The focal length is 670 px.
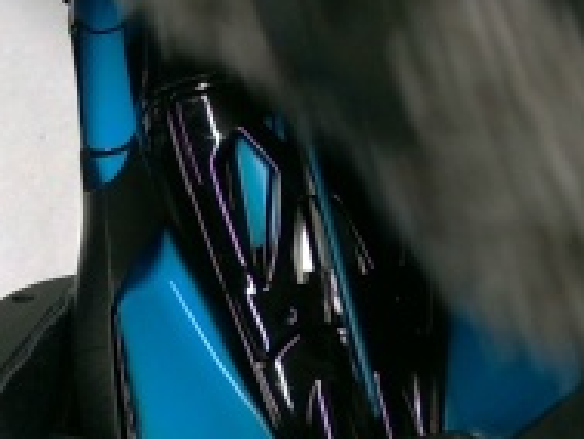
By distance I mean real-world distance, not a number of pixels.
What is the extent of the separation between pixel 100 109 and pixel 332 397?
0.162 ft

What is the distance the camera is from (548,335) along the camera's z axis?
0.231 feet

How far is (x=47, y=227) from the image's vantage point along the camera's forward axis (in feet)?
0.389

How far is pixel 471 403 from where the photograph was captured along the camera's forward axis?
0.068 meters

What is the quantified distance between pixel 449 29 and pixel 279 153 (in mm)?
23

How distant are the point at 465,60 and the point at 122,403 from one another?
5.1 centimetres

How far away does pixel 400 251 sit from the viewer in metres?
0.077

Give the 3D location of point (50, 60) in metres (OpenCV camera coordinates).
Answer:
(-0.050, -0.033, 0.140)

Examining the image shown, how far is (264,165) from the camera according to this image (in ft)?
0.260

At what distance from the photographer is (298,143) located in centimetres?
8.0

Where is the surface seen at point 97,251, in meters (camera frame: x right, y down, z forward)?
(-0.023, 0.004, 0.077)

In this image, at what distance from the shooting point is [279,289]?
2.86 inches

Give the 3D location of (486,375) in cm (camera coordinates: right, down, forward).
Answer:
(2.0, 1.6, 7.0)

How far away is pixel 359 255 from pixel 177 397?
2.5 centimetres

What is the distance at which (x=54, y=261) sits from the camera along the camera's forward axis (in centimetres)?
11.5

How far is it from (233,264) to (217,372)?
13mm

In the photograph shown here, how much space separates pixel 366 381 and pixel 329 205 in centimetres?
2.0

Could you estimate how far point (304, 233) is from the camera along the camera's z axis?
0.075 metres
